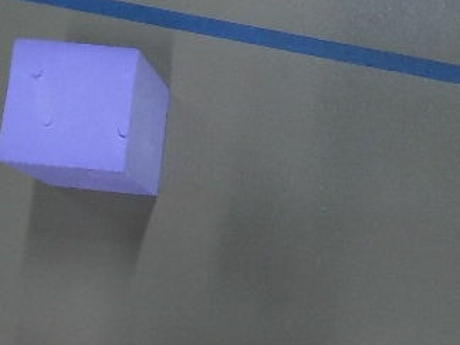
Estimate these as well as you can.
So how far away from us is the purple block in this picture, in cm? 31.0 centimeters
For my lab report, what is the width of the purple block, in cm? 8.0 centimeters
